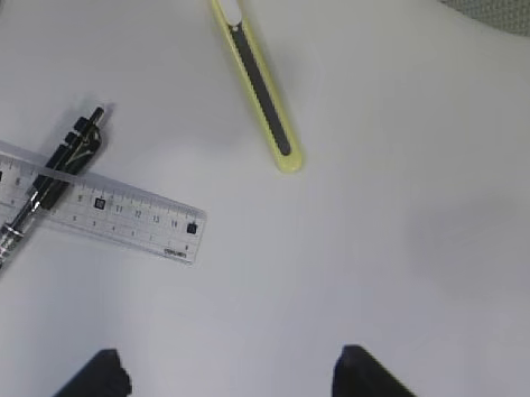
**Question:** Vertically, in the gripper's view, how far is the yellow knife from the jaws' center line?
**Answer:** 2.9 cm up

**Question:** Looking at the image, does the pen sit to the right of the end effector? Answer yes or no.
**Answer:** no

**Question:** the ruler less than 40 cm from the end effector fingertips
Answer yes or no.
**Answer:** yes

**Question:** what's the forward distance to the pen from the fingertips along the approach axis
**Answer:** 15.9 cm

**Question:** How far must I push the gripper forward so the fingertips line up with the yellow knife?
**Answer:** 19.8 cm

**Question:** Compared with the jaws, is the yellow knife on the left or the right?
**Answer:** right

